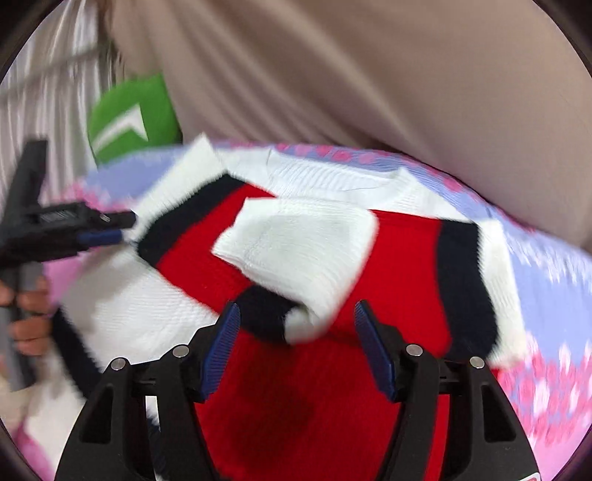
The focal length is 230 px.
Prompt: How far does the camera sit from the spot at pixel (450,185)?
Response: ~295 millimeters.

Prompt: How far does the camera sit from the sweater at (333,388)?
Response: ~130 millimeters.

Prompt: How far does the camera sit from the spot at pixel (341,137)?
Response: ~404 millimeters.

